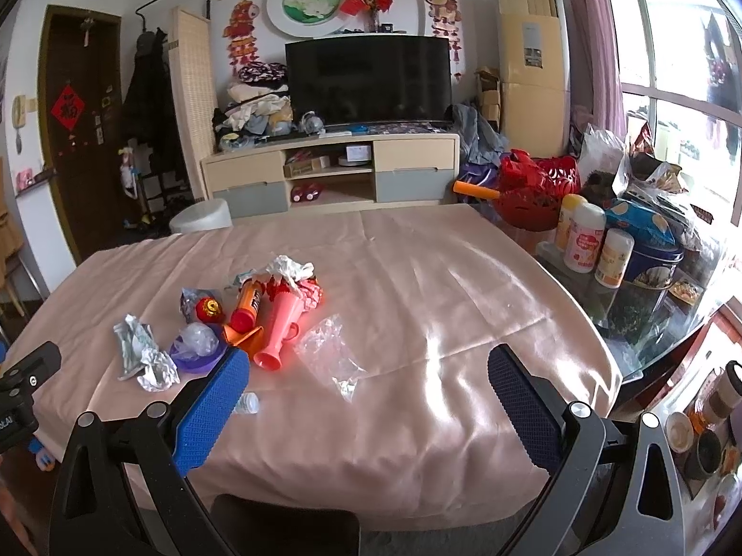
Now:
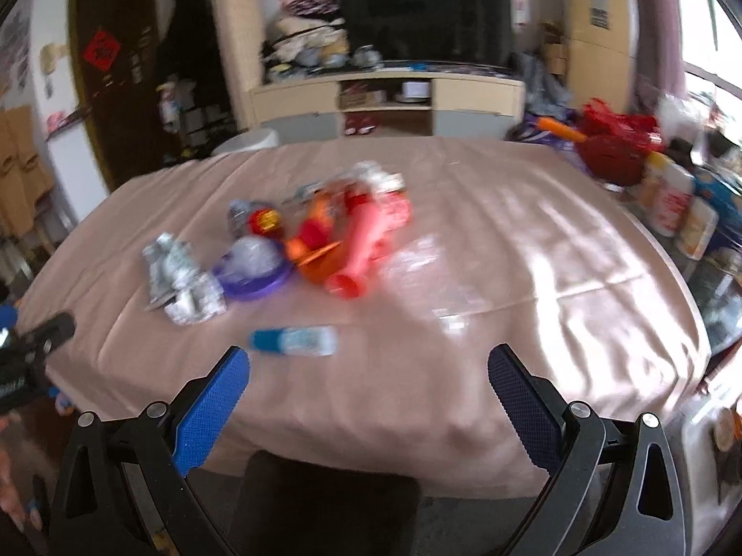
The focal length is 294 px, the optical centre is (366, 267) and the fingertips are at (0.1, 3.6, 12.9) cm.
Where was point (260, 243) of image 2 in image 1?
[204, 328]
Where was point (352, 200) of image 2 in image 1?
[274, 289]
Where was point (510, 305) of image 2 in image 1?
[400, 367]
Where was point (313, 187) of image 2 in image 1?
[247, 275]
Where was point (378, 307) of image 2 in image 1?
[293, 376]
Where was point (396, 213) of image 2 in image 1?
[309, 297]
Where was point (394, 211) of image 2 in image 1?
[308, 296]
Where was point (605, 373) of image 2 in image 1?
[484, 420]
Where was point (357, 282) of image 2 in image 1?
[276, 358]
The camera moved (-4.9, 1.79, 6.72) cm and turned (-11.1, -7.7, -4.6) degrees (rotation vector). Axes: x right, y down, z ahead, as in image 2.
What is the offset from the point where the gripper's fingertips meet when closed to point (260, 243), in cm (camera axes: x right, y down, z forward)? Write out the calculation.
Same point in image 1: (204, 328)
Lens distortion: too large to triangulate
Depth ≈ 23.7 cm
Right of the camera ≈ -8.9 cm
Down from the camera ≈ -2.0 cm
From the fingertips = (right, down, depth) − fingertips = (-8.9, -2.0, 23.7) − (0.1, 3.6, 12.9) = (-9.0, -5.6, 10.8) cm
Would closing now pinch that exact spot? no
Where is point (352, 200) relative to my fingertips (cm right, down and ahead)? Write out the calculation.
Same point in image 1: (274, 289)
Lens distortion: too large to triangulate
Depth ≈ 28.2 cm
Right of the camera ≈ -1.3 cm
Down from the camera ≈ -6.6 cm
From the fingertips = (right, down, depth) − fingertips = (-1.3, -6.6, 28.2) − (0.1, 3.6, 12.9) = (-1.4, -10.2, 15.3) cm
Would closing now pinch that exact spot? no
